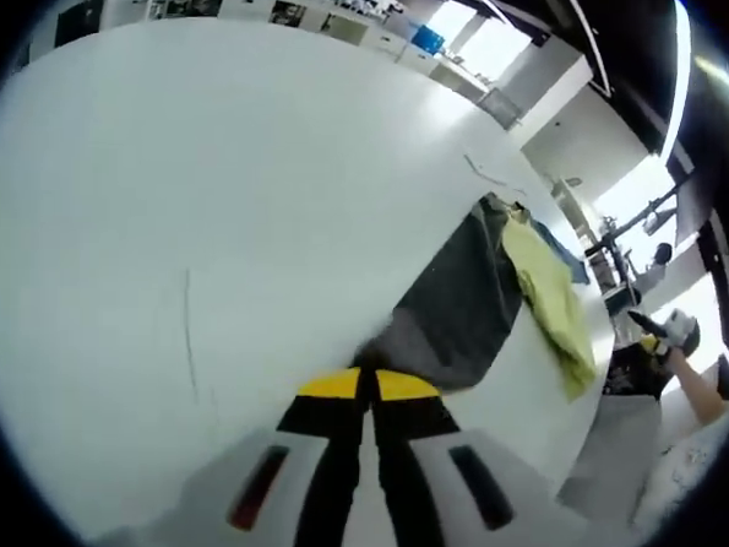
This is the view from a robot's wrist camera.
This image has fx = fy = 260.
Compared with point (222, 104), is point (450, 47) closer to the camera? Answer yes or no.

No.

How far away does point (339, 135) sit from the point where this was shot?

Roughly 27.9 centimetres.

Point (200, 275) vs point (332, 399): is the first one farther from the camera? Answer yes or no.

Yes.

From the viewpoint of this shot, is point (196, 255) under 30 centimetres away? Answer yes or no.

Yes.

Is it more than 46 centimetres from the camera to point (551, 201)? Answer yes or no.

Yes.

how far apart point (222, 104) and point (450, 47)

Roughly 558.6 centimetres.

